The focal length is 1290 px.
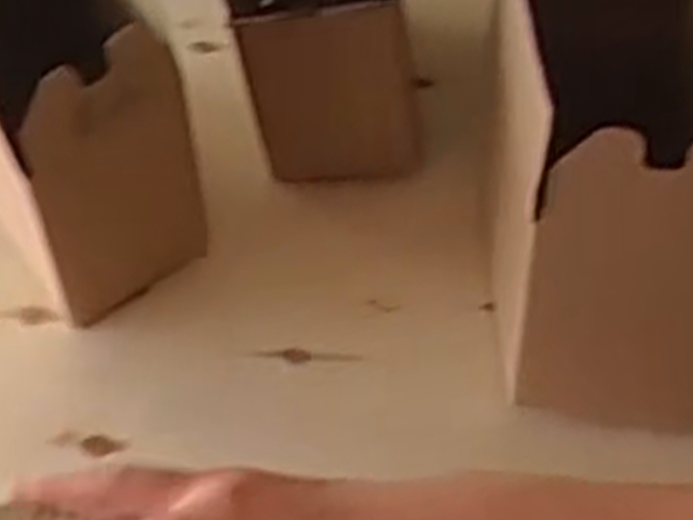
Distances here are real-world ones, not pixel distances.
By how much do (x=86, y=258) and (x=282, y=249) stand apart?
124 millimetres

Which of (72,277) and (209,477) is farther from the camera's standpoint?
(72,277)

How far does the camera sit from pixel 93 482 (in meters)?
0.48

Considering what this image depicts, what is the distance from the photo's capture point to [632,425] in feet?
2.29

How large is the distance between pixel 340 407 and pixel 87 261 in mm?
169

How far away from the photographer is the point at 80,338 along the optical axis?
0.76 meters

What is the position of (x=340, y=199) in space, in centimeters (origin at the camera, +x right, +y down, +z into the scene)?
(-0.4, -3.9, 82.2)

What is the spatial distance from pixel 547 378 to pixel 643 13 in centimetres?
22.0

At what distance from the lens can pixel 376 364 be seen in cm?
75.0

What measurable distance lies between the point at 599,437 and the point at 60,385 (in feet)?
1.00

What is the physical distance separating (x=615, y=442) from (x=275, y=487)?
0.29 m

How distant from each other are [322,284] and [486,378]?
117 millimetres

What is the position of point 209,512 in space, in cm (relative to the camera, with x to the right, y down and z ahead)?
(-4.8, 8.8, 44.4)

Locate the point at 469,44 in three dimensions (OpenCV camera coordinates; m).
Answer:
(0.086, -0.153, 0.929)

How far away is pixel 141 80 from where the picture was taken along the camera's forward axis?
0.67m

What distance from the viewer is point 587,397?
690 mm

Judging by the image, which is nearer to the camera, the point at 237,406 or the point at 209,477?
the point at 209,477

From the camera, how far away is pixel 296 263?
79.1 centimetres

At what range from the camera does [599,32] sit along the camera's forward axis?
0.74m

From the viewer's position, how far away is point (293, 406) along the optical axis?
0.73m

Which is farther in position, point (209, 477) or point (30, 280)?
point (30, 280)
